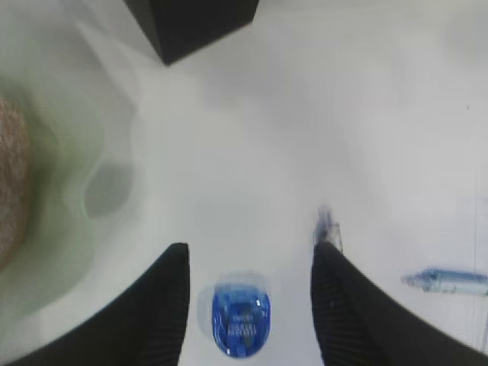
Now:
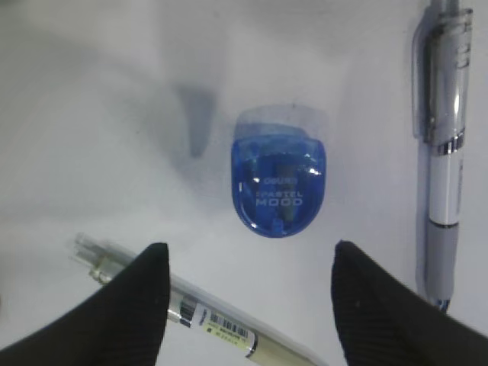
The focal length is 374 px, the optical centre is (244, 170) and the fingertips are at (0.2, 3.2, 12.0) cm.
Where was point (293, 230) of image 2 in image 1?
[252, 353]
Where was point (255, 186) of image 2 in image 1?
[227, 322]
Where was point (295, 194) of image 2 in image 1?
[252, 327]
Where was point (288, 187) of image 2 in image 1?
[247, 322]
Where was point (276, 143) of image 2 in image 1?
[239, 294]
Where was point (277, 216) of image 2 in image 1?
[241, 343]
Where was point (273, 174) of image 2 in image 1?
[238, 313]
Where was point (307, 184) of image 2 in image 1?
[259, 321]
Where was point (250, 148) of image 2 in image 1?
[224, 297]
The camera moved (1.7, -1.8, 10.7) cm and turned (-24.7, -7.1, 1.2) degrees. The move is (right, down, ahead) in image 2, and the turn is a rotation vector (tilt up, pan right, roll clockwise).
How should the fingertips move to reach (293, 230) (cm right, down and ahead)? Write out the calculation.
In image 1: (252, 353)
Lens distortion: small
Corrected for the turn = (252, 353) rotated by (24.7, 7.1, -1.2) degrees = (298, 179)
Parallax in y = 179 - 230 = -51 px
Pixels from centre = 179 - 170 = 9 px
Depth = (focal length * move down - pixels from centre * move ahead) / parallax = (374 * (-1.8) - 9 * 10.7) / (-51) = (-673.2 - 96.3) / (-51) = -769.5 / (-51) = 15.1 cm
Right of the camera = (x - centre x) * depth / focal length = (293 - 244) * 15.1 / 374 = 2.0 cm
Down from the camera = (y - centre y) * depth / focal length = (230 - 170) * 15.1 / 374 = 2.4 cm
From the fingertips = (right, down, depth) - fingertips = (2.0, 2.4, 15.1) - (0.2, 3.2, 12.0) = (1.8, -0.8, 3.1) cm
Would closing now pinch that exact spot? no
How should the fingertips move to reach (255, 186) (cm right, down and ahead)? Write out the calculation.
In image 1: (227, 322)
Lens distortion: small
Corrected for the turn = (227, 322) rotated by (24.7, 7.1, -1.2) degrees = (275, 153)
Parallax in y = 153 - 186 = -33 px
Pixels from centre = 153 - 170 = -17 px
Depth = (focal length * move down - pixels from centre * move ahead) / parallax = (374 * (-1.8) - (-17) * 10.7) / (-33) = (-673.2 - (-181.9)) / (-33) = -491.3 / (-33) = 14.9 cm
Right of the camera = (x - centre x) * depth / focal length = (255 - 244) * 14.9 / 374 = 0.4 cm
Down from the camera = (y - centre y) * depth / focal length = (186 - 170) * 14.9 / 374 = 0.6 cm
From the fingertips = (right, down, depth) - fingertips = (0.4, 0.6, 14.9) - (0.2, 3.2, 12.0) = (0.2, -2.6, 2.9) cm
Would closing now pinch that exact spot? no
